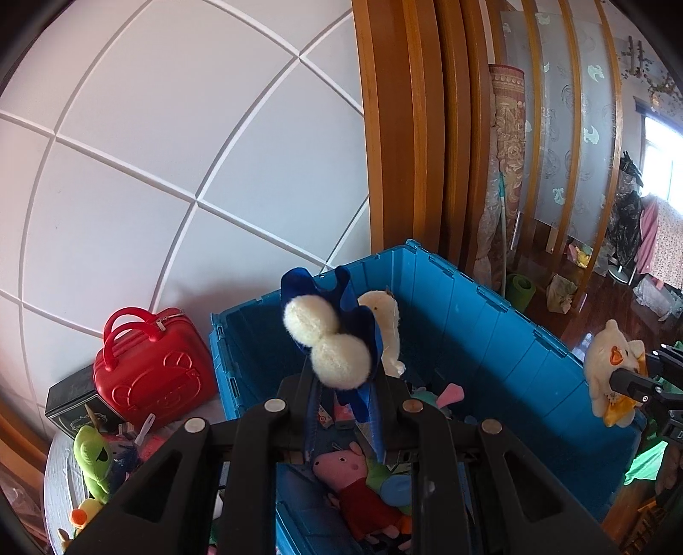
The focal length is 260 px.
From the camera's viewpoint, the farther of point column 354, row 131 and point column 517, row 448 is point column 354, row 131.
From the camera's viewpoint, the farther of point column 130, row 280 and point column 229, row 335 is point column 130, row 280.
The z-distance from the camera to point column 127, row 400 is 0.396 m.
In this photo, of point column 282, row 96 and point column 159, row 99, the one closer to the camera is point column 159, row 99.
